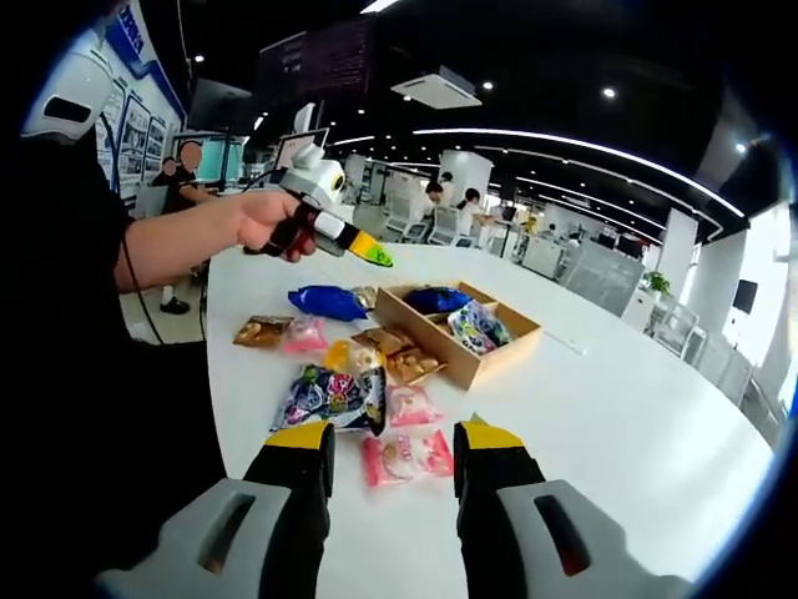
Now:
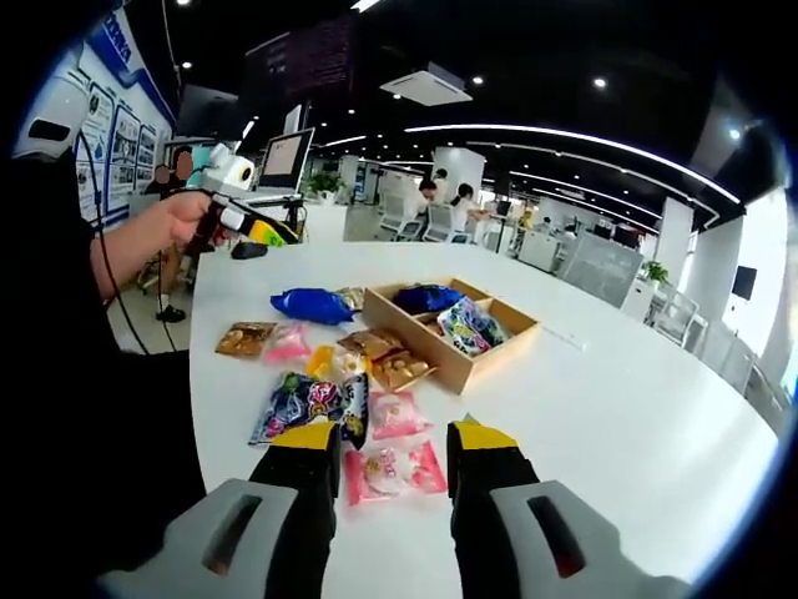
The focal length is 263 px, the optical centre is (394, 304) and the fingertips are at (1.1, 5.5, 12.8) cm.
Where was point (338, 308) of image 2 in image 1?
[353, 306]
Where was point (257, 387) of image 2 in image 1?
[277, 377]
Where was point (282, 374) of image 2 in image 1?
[301, 366]
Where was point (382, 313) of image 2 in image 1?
[394, 312]
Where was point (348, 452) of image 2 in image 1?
[366, 439]
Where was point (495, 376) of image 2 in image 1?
[500, 374]
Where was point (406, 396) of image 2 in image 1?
[419, 389]
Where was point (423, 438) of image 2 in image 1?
[434, 428]
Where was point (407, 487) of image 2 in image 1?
[421, 471]
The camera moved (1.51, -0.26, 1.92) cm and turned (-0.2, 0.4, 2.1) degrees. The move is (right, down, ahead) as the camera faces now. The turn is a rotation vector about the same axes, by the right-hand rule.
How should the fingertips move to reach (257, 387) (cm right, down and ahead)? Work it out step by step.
Match in image 1: (277, 377)
Lens distortion: too large to triangulate
Depth: about 22.7 cm
Right of the camera: about -13.6 cm
Down from the camera: about 8.3 cm
Offset = (right, down, depth) - fingertips = (-13.6, 8.3, 22.7) - (1.1, 5.5, 12.8) = (-14.7, 2.8, 9.9) cm
Is that point where the fingertips would close? no
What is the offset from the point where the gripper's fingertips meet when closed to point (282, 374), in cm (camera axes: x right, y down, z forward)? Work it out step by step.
Match in image 1: (301, 366)
Lens distortion: too large to triangulate
Depth: about 23.9 cm
Right of the camera: about -11.1 cm
Down from the camera: about 7.0 cm
Offset = (right, down, depth) - fingertips = (-11.1, 7.0, 23.9) - (1.1, 5.5, 12.8) = (-12.2, 1.5, 11.1) cm
Is that point where the fingertips would close? no
